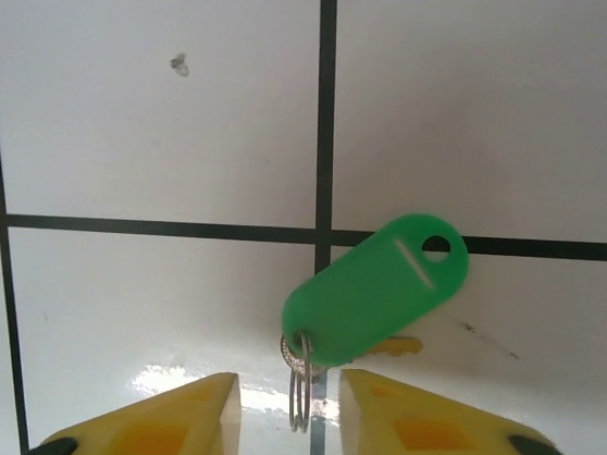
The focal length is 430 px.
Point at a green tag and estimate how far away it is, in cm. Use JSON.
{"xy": [373, 293], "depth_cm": 10.2}
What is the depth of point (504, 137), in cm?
9.3
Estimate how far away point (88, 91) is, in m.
0.12
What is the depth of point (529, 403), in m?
0.10
